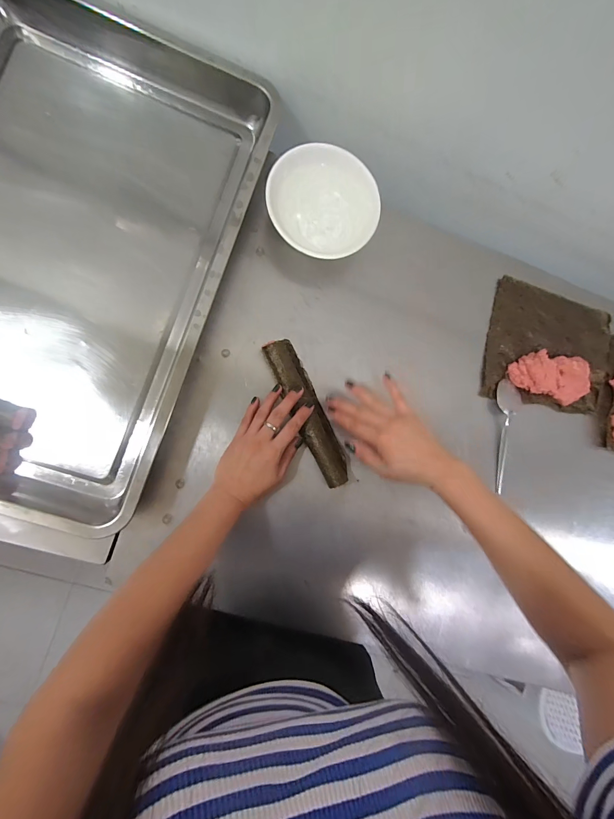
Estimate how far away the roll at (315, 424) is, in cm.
44.9
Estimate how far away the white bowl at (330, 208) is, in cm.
45.1
